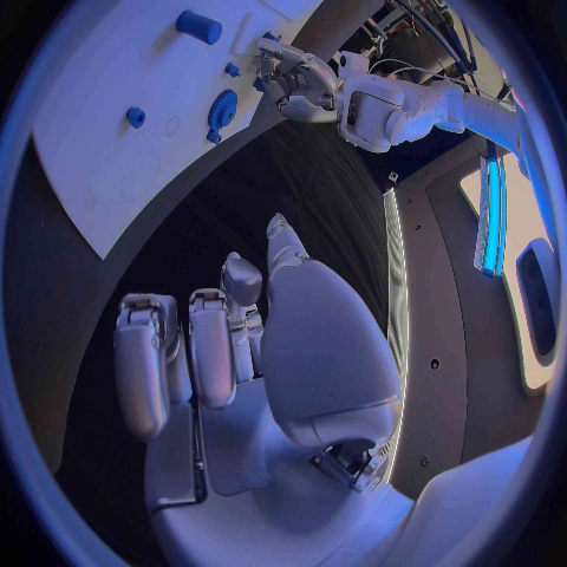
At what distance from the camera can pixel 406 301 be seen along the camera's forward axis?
1.277 m

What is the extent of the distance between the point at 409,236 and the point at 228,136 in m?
2.220

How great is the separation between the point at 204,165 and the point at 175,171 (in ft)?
0.420

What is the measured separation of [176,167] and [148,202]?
63 mm

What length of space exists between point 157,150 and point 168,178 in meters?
0.065

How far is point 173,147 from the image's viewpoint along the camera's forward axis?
6.23 inches

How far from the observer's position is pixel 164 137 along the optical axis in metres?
0.132

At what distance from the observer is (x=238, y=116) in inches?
9.92

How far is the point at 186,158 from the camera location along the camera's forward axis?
0.205 metres

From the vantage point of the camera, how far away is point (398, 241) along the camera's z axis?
66.81 inches

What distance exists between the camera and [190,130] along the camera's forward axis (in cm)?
16.7

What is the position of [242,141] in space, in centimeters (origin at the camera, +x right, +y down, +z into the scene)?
(-11.2, -34.8, 40.1)

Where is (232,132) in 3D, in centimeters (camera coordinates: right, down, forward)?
(-10.7, -27.2, 28.6)

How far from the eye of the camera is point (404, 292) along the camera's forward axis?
1334 millimetres

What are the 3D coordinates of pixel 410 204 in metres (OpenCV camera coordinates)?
(1.977, -0.958, 1.802)

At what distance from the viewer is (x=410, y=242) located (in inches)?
60.96
